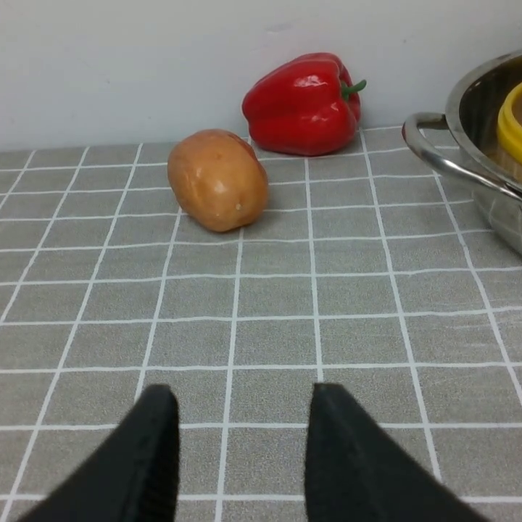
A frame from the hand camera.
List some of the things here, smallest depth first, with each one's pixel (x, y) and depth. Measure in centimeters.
brown potato: [215, 177], 41.6 cm
red bell pepper: [309, 105], 49.3 cm

